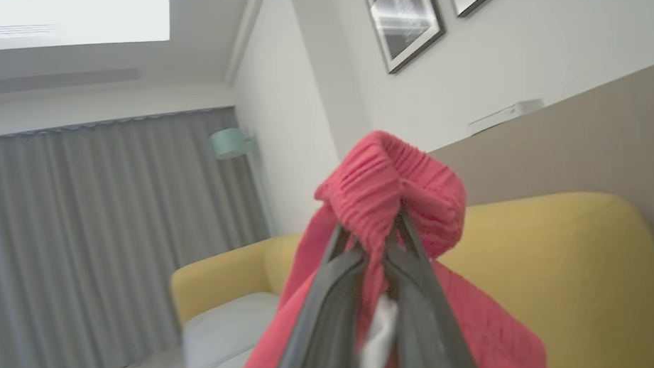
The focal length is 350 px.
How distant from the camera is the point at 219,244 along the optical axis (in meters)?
3.531

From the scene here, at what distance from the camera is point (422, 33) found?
4.838 feet

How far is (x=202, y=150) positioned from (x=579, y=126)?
342.0cm

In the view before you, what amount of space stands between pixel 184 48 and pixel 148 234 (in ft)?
5.470

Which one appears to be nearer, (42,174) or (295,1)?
(295,1)

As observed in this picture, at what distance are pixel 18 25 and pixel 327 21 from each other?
1905mm

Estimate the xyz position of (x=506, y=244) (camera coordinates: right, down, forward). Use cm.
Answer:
(37.4, 12.6, 68.2)

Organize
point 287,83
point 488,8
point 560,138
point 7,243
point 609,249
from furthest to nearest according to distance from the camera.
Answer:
point 7,243, point 287,83, point 488,8, point 560,138, point 609,249

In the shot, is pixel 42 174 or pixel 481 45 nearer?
pixel 481 45

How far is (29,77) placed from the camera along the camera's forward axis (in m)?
2.878

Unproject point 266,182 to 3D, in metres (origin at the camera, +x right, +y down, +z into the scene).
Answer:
(-0.553, -0.012, 3.358)

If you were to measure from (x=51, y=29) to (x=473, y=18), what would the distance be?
260.7 cm

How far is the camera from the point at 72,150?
10.577ft

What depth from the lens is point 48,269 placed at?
9.850ft

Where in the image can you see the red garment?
[387,195]

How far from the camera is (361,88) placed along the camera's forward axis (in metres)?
2.049

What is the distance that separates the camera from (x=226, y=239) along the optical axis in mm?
3560

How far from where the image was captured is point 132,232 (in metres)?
3.279
